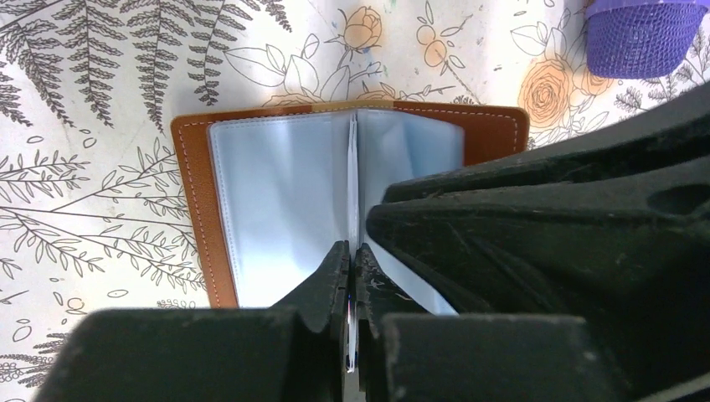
Depth reading at the spot at <106, 62>?

~5.2 inches.

is the spot at <570, 52> behind the spot at <60, 270> depth-wise
(yes/no)

Yes.

Of the spot at <536, 332> and the spot at <110, 113>, which is a longer way from the camera?

The spot at <110, 113>.

What is the distance between the camera and the spot at <33, 93>?

~5.1 inches.

I'd like the distance from the camera to the spot at <325, 26>.

~6.1 inches.

how far apart the spot at <325, 26> and the spot at <33, 93>

~4.4 inches.

How distant is the spot at <536, 332> from the spot at <570, 52>?

~8.8 inches.

Determine the distance from the spot at <110, 113> to the spot at <60, 270>.

~2.8 inches.

